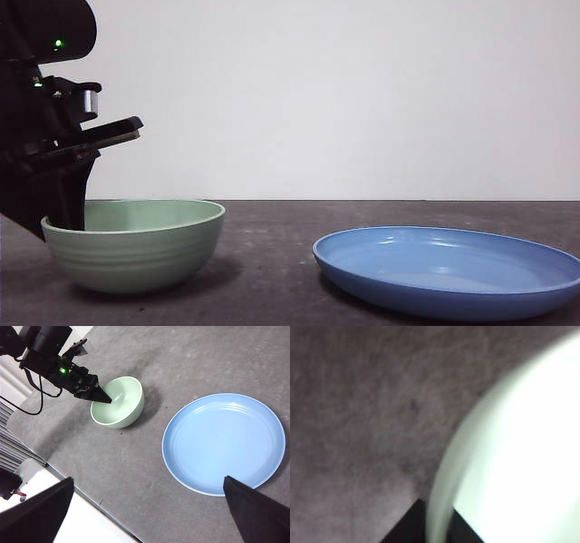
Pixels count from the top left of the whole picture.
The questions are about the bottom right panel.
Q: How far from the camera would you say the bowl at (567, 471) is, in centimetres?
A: It's about 14.9 centimetres away.
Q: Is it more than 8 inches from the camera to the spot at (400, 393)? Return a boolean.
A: False
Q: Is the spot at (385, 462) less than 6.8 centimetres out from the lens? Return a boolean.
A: False
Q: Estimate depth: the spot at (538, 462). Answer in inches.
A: Depth: 5.7 inches.
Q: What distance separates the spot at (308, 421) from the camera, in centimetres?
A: Close to 13.3 centimetres.
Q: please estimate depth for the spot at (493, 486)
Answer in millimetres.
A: Looks like 138 millimetres.
